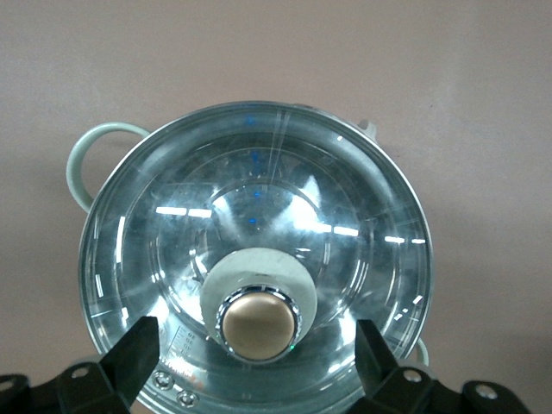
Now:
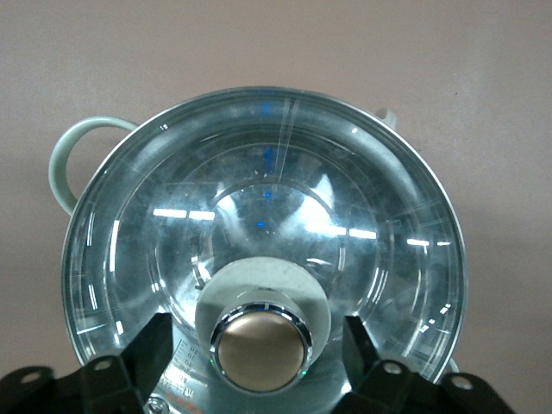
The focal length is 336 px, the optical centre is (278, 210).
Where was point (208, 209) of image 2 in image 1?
[205, 207]
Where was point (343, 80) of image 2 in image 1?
[330, 91]
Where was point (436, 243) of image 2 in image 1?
[411, 240]
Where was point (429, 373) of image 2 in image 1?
[399, 355]
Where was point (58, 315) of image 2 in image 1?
[59, 304]
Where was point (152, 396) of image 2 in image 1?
[157, 372]
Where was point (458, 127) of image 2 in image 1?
[433, 136]
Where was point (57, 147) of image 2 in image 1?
[74, 150]
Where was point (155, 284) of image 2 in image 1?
[156, 274]
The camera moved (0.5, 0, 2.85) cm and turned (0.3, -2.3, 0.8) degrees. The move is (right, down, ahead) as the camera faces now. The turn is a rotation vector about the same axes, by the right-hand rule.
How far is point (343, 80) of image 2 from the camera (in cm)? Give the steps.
In image 1: (330, 91)
Lens distortion: small
Corrected for the turn = (330, 91) rotated by (-0.3, 2.3, -0.8) degrees = (342, 91)
Shift in y = 91 - 80 = 11 px
Pixels from centre = 91 - 210 = -119 px
Depth = (focal length · move down - pixels from centre · move ahead) / shift = (336 · 0 - (-119) · 2.85) / 11 = (0 - (-339.15)) / 11 = 339.15 / 11 = 30.8 cm
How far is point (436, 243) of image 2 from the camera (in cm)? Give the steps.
In image 1: (411, 240)
Lens distortion: small
Corrected for the turn = (411, 240) rotated by (-0.3, 2.3, -0.8) degrees = (427, 240)
Shift in x = 427 - 436 = -9 px, too small to triangulate
Depth by eye ≈ 20.5 cm
